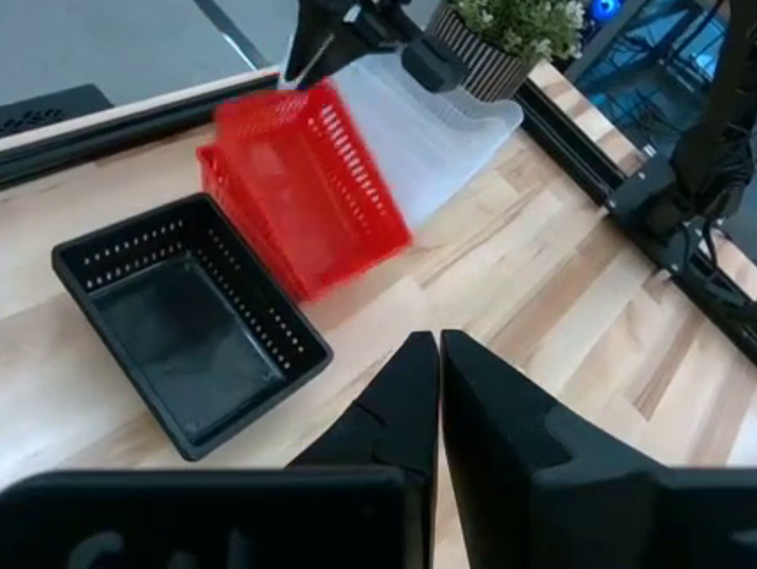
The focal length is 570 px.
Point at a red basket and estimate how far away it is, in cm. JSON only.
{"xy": [291, 171], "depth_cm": 50.4}
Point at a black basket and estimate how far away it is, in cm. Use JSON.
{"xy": [215, 346], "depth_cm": 42.0}
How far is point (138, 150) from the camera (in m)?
0.493
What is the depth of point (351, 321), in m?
0.493
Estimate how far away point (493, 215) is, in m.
0.652
